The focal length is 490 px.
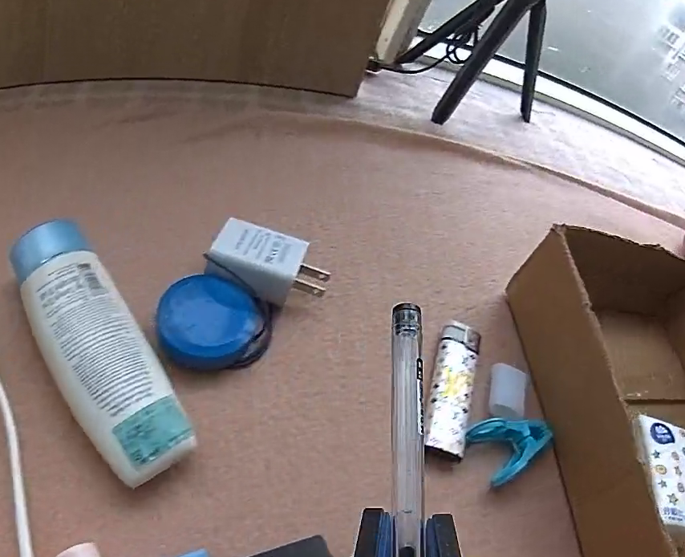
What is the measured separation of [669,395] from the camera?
0.29m

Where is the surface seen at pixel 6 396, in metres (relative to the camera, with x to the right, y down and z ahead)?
(-0.162, 0.044, 0.191)

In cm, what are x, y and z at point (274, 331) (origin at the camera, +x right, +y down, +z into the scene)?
(-3.5, 2.6, 25.2)

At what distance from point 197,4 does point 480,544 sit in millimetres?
429

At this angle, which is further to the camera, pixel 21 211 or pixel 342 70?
pixel 342 70

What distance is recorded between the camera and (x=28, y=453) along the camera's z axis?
0.18 metres

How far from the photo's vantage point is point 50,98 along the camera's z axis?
34.4 centimetres

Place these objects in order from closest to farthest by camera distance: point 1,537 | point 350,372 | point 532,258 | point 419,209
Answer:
point 1,537
point 350,372
point 532,258
point 419,209

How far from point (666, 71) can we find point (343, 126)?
53.9 centimetres

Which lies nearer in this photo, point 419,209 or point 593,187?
point 419,209

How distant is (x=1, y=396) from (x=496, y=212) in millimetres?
348

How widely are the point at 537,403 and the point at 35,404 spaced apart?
268mm

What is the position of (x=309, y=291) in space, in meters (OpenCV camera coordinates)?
(-0.017, 0.007, 0.261)

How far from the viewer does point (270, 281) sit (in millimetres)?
246

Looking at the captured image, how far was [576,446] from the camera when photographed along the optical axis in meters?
0.23

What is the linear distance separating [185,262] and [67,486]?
0.13 metres

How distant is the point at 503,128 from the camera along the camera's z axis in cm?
49.2

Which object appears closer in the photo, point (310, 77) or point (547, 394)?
point (547, 394)

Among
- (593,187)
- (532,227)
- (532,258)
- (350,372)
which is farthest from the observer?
(593,187)

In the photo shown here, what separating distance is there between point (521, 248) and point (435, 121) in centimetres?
16.5

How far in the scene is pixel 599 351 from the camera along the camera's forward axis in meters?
0.22

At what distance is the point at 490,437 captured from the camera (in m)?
0.24

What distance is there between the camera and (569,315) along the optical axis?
0.24 meters
